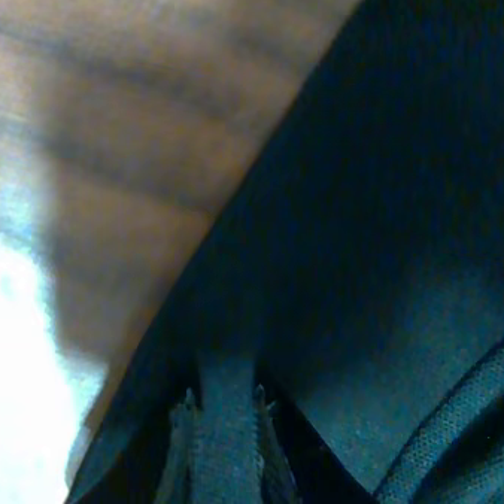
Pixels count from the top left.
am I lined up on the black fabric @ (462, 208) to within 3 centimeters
No.
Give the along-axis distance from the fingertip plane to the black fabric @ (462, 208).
Approximately 1.6 centimeters.
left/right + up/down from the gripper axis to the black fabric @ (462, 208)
Right by 4.7 centimeters, then up by 3.6 centimeters.
